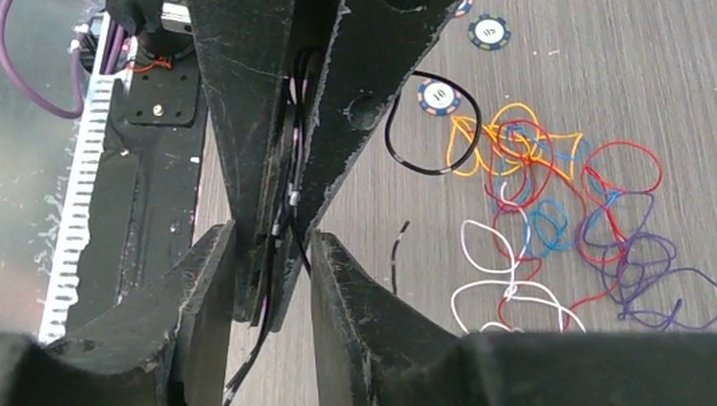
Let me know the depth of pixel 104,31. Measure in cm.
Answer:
It's roughly 57.9cm from the lens.
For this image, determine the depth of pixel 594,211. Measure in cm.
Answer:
Roughly 53.5cm from the viewpoint.
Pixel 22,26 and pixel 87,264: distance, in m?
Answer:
Somewhere around 0.288m.
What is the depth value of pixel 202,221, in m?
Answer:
It's about 0.524m away.
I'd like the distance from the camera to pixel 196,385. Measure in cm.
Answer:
8.9cm or so.
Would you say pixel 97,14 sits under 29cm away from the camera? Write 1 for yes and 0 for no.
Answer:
0
